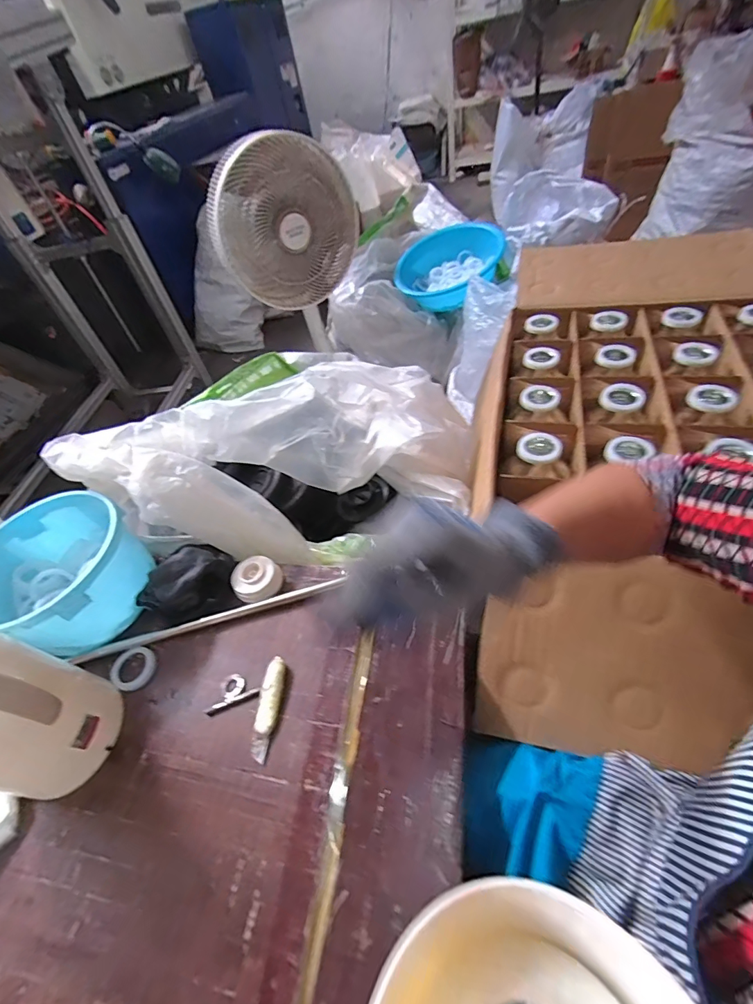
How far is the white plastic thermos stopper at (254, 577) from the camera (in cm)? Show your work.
Edge pixels: (230, 579), (284, 579)
True size parallel to the image plane ≈ 7.8 cm
Size in the image = 284 − 230 = 54 px
Focal length ≈ 420 px
Depth = focal length × true size ÷ size in the image = 420 × 7.8 ÷ 54 = 60.7 cm
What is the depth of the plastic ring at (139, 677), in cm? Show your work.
Edge pixels: (110, 668), (156, 668)
True size parallel to the image plane ≈ 6.3 cm
Size in the image = 156 − 110 = 46 px
Depth = focal length × true size ÷ size in the image = 420 × 6.3 ÷ 46 = 57.5 cm
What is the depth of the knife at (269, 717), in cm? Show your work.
Edge pixels: (277, 655), (259, 765)
True size parallel to the image plane ≈ 13.1 cm
Size in the image = √((277 − 259)² + (765 − 655)²) = 111 px
Depth = focal length × true size ÷ size in the image = 420 × 13.1 ÷ 111 = 49.6 cm
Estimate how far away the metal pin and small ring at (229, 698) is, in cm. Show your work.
Edge pixels: (204, 712), (258, 688)
True size parallel to the image plane ≈ 7.4 cm
Size in the image = √((258 − 204)² + (712 − 688)²) = 59 px
Depth = focal length × true size ÷ size in the image = 420 × 7.4 ÷ 59 = 52.7 cm
